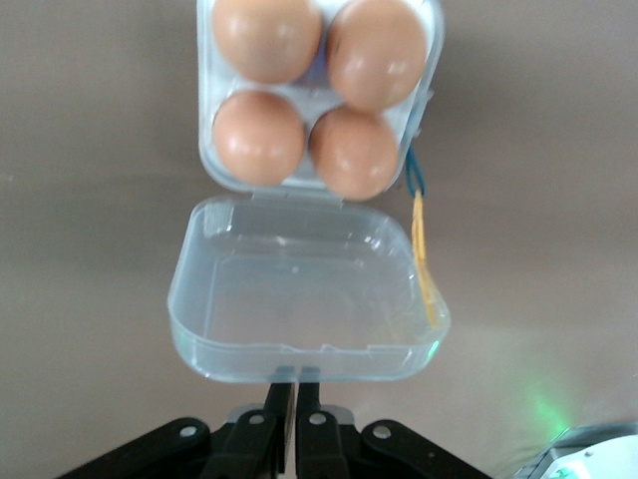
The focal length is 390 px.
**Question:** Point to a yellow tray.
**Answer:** I can't spot any yellow tray.

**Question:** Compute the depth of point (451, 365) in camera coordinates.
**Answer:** 390 mm

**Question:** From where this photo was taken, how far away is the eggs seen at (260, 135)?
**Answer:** 161 mm

